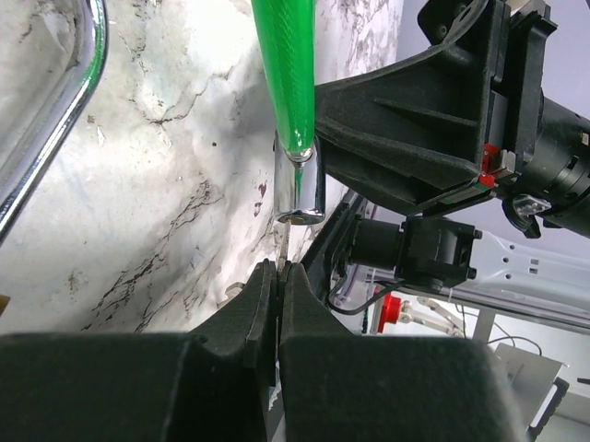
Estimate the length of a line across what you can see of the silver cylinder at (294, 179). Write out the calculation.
Real size ≈ 2.0 cm
Edges: (275, 179), (324, 179)
Size in the image = 324 - 275 = 49 px
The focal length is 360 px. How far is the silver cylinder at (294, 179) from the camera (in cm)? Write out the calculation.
Distance from the camera = focal length * real size / size in the image = 360 * 2.0 / 49 = 14.7 cm
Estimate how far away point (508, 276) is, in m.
0.40
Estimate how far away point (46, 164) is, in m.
0.07
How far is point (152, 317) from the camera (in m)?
0.14
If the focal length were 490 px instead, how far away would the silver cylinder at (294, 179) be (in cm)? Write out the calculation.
Distance from the camera = focal length * real size / size in the image = 490 * 2.0 / 49 = 20.0 cm
